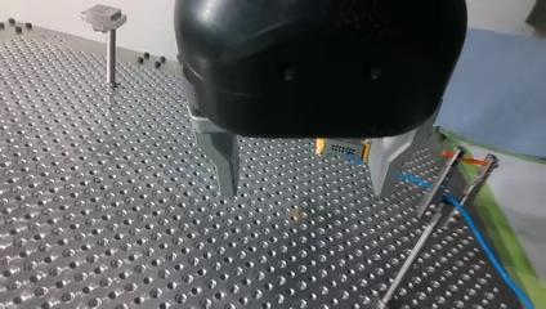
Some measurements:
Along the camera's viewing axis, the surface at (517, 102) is 0.880 m out.
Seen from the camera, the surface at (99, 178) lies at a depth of 0.412 m.
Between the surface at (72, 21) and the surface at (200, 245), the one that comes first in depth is the surface at (200, 245).
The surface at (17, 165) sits 0.397 m from the camera.
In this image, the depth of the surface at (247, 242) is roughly 0.385 m.
